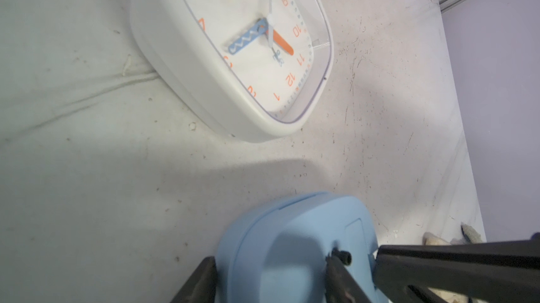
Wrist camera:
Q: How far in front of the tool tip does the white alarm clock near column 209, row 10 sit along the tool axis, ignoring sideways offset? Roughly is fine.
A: 0.04 m
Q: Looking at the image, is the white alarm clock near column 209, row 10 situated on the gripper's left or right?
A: Left
